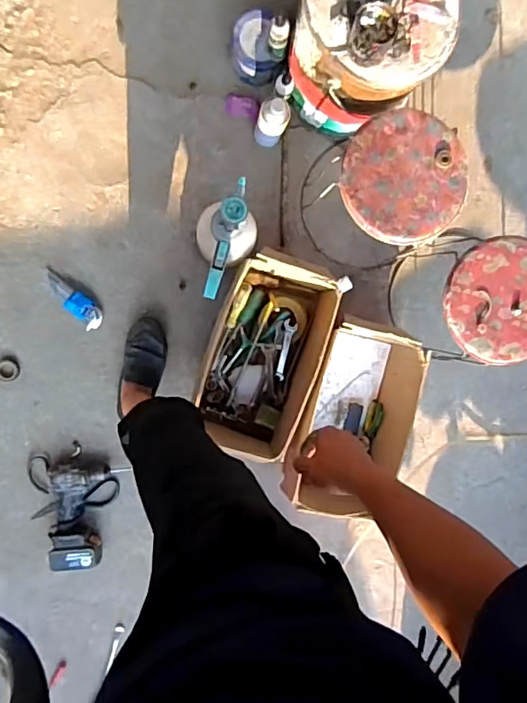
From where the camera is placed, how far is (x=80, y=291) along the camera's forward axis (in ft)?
4.014

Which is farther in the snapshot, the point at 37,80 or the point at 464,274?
the point at 37,80

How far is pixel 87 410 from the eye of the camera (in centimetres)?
126.1

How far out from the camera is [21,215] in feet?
3.895

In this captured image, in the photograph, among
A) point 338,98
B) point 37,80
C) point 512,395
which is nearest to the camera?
point 338,98

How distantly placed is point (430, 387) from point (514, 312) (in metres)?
0.334

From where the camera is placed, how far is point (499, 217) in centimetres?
131.6

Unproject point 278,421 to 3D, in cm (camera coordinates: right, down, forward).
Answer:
(3.5, 16.7, 125.6)

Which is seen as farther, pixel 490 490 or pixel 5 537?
pixel 490 490

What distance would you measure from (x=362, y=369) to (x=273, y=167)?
0.534m

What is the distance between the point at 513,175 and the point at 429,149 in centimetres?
40.6

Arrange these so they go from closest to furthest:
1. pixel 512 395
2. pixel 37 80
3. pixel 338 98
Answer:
pixel 338 98, pixel 37 80, pixel 512 395

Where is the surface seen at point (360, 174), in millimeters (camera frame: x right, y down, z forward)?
(187, -342, 1020)

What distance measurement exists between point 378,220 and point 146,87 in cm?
63.0

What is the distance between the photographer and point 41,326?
1217 mm

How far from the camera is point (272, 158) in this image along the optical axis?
4.090 feet

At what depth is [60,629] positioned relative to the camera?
50.54 inches

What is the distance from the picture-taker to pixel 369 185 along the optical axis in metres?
1.023

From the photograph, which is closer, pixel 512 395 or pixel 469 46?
pixel 469 46

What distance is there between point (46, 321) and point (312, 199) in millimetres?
688

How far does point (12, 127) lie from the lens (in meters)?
1.169

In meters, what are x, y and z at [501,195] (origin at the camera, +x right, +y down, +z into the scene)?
(0.595, -0.389, 1.315)

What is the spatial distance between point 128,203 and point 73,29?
0.391 metres
